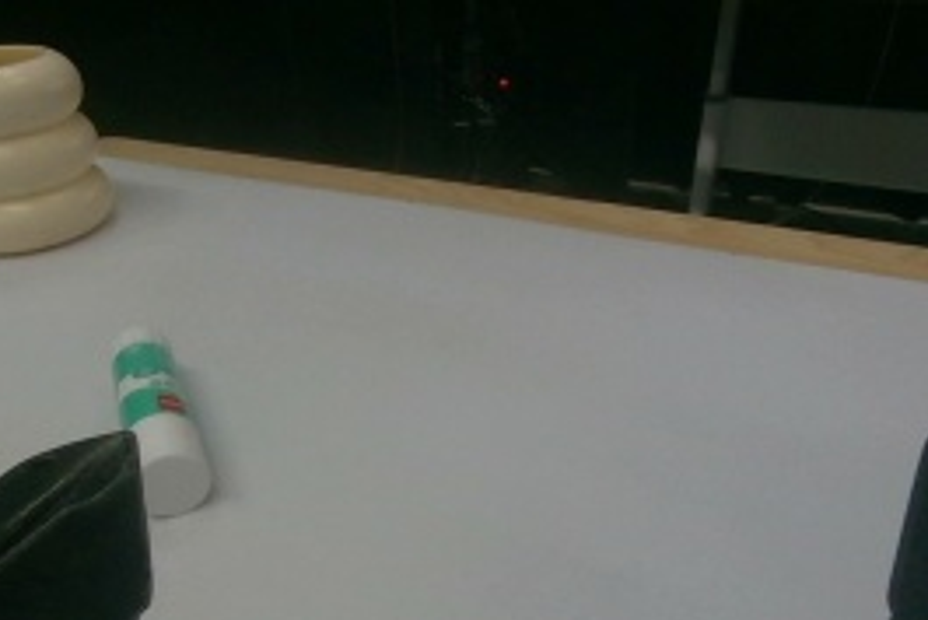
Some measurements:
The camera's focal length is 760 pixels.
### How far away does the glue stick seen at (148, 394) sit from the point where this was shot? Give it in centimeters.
27.3

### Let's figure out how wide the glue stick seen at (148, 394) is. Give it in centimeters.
2.0

